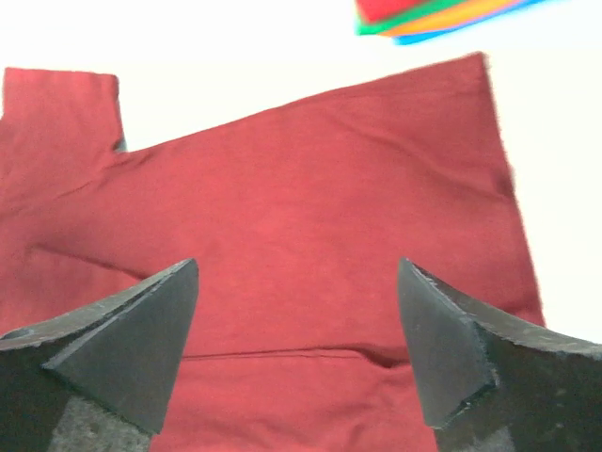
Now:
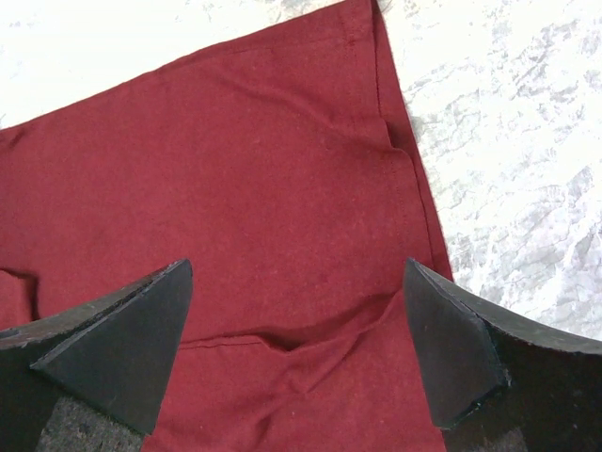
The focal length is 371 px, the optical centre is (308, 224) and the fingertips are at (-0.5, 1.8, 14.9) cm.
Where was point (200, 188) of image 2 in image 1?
[309, 215]
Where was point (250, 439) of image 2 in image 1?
[344, 443]
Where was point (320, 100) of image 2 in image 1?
[427, 145]
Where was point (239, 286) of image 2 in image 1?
[340, 305]
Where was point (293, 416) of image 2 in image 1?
[385, 426]
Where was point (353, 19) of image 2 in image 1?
[462, 74]
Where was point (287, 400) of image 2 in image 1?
[379, 411]
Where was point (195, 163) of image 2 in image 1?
[305, 192]
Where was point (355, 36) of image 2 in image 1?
[463, 90]
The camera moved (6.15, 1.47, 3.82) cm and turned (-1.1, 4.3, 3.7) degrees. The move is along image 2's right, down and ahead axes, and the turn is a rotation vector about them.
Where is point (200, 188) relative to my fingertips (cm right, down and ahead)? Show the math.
Same point in image 1: (309, 215)
Lens distortion: small
Without the rotation = (309, 215) rotated by (1.1, -4.3, -3.7) degrees = (280, 209)
Disparity in x = 280 - 200 = 80 px
Pixels from centre = 280 - 308 = -28 px
Depth = (focal length * move right - pixels from centre * move ahead) / disparity = (371 * 6.15 - (-28) * 3.82) / 80 = (2281.65 - (-106.96)) / 80 = 2388.61 / 80 = 29.9 cm
Right of the camera = (x - centre x) * depth / focal length = (200 - 308) * 29.9 / 371 = -8.7 cm
Down from the camera = (y - centre y) * depth / focal length = (188 - 224) * 29.9 / 371 = -2.9 cm
Offset = (right, down, depth) - fingertips = (-8.7, -2.9, 29.9) - (-0.5, 1.8, 14.9) = (-8.2, -4.7, 15.0) cm
Between the fingers? no
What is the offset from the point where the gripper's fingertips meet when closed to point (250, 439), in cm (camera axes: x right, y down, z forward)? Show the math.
Same point in image 1: (344, 443)
Lens distortion: small
Without the rotation = (344, 443) rotated by (1.1, -4.3, -3.7) degrees = (329, 430)
Disparity in x = 329 - 250 = 79 px
Pixels from centre = 329 - 308 = 21 px
Depth = (focal length * move right - pixels from centre * move ahead) / disparity = (371 * 6.15 - 21 * 3.82) / 79 = (2281.65 - 80.22) / 79 = 2201.43 / 79 = 27.9 cm
Right of the camera ~ -4.4 cm
Down from the camera ~ 16.4 cm
Offset = (right, down, depth) - fingertips = (-4.4, 16.4, 27.9) - (-0.5, 1.8, 14.9) = (-3.9, 14.6, 13.0) cm
Between the fingers? no
